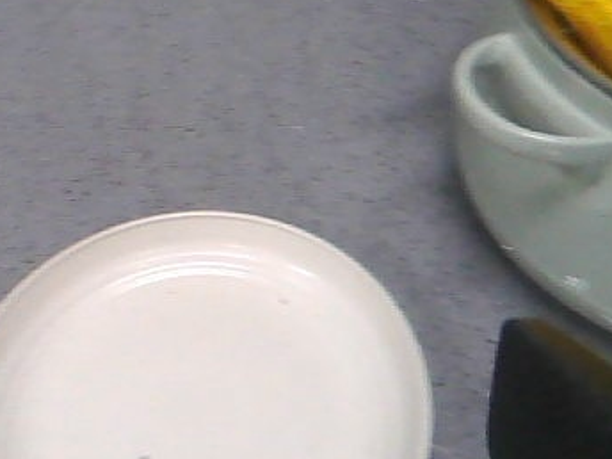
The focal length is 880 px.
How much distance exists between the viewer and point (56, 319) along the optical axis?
0.399m

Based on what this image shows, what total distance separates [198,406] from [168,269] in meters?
0.072

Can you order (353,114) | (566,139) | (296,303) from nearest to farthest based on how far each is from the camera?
(566,139)
(296,303)
(353,114)

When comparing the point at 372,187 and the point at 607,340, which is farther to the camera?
the point at 372,187

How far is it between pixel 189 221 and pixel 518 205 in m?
0.153

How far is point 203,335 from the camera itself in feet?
1.340

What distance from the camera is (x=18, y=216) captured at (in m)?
0.464

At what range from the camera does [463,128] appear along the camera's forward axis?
43.9 centimetres

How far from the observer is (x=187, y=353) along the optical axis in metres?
0.403

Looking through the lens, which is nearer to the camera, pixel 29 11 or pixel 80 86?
pixel 80 86

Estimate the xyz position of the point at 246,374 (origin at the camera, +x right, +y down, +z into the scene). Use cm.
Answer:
(-2.7, 6.4, 39.7)

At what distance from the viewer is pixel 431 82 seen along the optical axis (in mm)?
539

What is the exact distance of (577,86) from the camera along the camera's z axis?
1.115 ft

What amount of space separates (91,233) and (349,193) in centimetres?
14.0

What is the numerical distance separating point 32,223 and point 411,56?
256mm

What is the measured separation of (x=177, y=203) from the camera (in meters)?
0.471

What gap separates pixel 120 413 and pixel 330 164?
187mm

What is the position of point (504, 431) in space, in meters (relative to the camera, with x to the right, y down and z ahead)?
(0.026, 0.026, 0.123)

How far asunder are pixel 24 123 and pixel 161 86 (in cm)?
8.7

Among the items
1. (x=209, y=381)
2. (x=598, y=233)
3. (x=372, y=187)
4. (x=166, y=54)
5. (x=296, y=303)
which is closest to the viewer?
(x=598, y=233)

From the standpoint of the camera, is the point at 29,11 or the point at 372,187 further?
the point at 29,11

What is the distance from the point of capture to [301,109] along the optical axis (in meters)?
0.524

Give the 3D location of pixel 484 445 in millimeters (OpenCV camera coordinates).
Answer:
(74, 90, 388)
